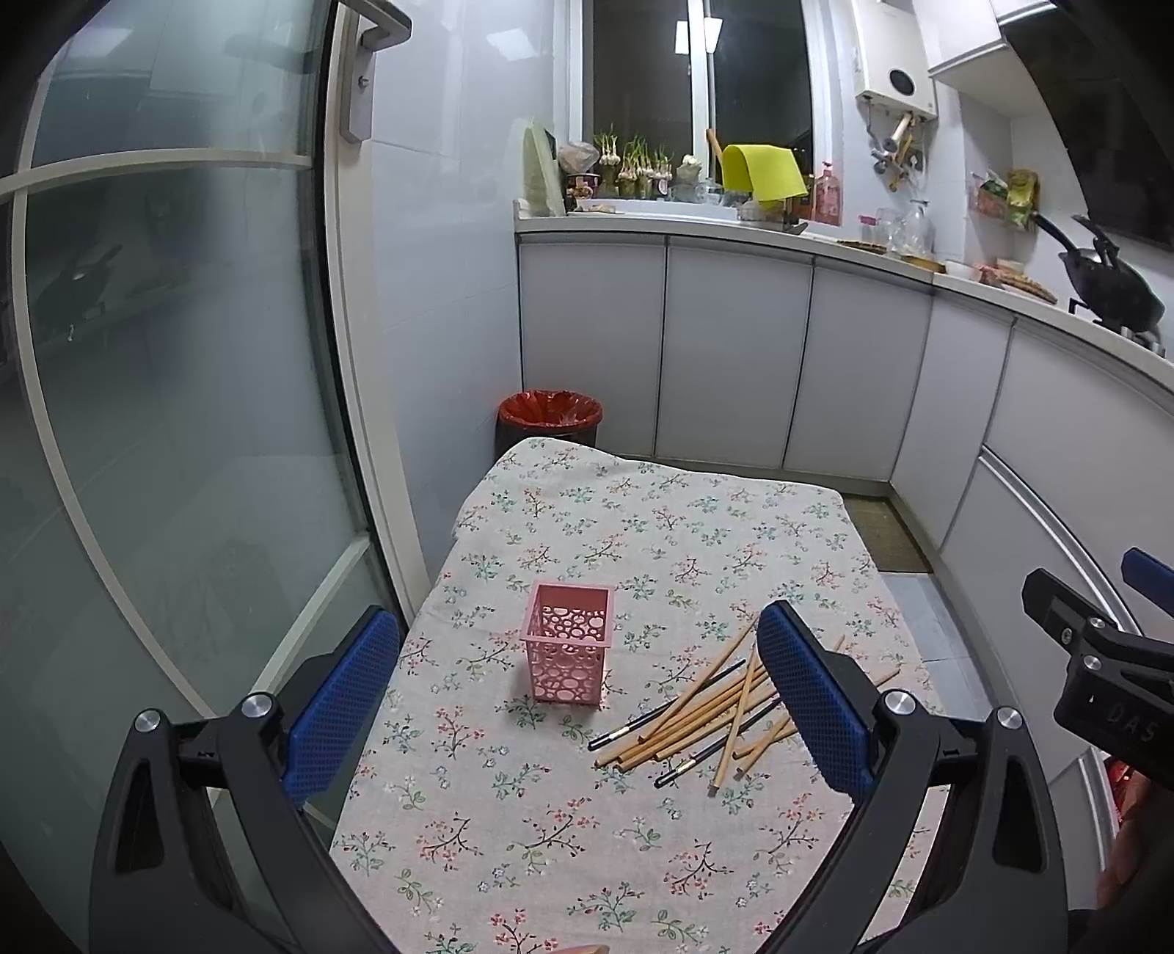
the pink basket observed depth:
43.5 centimetres.
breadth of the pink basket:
6.9 centimetres.
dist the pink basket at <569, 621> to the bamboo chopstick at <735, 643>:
19.1 centimetres.
